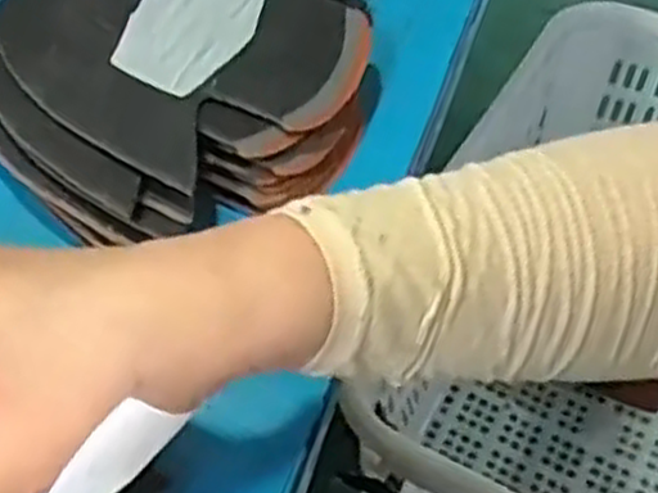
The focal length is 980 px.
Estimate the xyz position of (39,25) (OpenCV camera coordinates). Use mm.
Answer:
(-133, -102, 436)

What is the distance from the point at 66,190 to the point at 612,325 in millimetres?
208

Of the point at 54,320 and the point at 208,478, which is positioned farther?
the point at 208,478

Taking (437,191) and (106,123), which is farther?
(106,123)

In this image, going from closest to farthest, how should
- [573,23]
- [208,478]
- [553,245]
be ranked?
1. [553,245]
2. [208,478]
3. [573,23]

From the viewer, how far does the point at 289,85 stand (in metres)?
0.416

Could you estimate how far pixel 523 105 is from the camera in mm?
1211

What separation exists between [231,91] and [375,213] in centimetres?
15.2

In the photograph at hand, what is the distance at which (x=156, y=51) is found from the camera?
1.370 ft

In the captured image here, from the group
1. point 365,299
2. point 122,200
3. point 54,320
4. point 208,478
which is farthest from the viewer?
point 122,200

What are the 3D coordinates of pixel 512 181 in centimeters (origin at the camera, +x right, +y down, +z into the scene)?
(5.4, -2.0, 30.1)

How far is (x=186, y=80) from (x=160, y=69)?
0.013 metres

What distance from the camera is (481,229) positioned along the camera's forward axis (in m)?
0.285

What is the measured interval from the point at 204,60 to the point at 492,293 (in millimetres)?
186

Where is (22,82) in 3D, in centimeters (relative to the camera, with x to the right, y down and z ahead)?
(-13.3, -7.1, 40.9)

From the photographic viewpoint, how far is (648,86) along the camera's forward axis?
121.6 centimetres

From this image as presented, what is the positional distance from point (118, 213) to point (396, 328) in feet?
0.463

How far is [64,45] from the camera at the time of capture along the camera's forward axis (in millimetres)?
425

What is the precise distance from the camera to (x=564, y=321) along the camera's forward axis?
0.993ft

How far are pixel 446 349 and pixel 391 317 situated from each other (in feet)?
0.091

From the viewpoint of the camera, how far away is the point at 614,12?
115.4cm

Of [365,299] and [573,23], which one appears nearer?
[365,299]

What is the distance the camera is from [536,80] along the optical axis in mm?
1193
